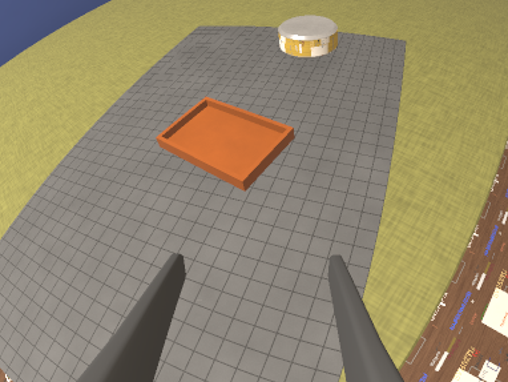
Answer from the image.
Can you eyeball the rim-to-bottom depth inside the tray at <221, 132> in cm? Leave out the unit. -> 0.9
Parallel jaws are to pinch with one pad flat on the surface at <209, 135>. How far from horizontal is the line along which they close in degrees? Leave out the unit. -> 90
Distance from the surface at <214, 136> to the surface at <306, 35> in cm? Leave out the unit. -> 19.5
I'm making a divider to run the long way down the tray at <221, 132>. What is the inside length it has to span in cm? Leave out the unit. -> 11.3
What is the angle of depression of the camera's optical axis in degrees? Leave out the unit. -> 50
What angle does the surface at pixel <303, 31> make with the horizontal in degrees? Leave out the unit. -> 2
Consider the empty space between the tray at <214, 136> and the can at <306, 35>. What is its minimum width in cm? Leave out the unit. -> 14.0
